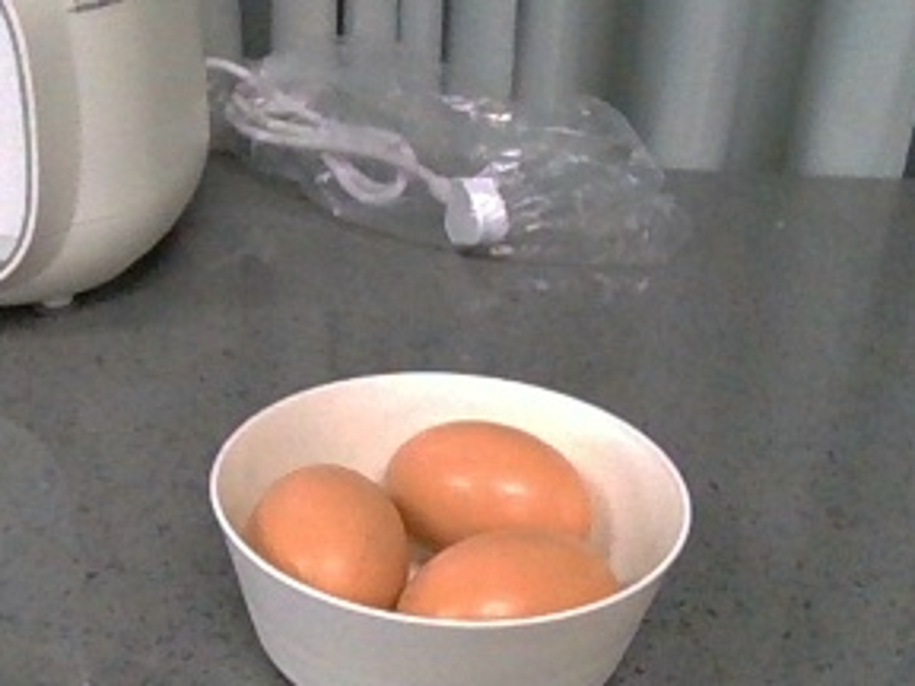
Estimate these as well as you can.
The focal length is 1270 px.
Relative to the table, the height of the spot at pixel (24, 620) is 0.0 cm.
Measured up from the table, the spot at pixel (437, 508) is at 3.1 cm.
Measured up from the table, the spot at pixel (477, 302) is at 0.0 cm.
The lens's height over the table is 21.0 cm.
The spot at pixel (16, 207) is 6.0 cm above the table.
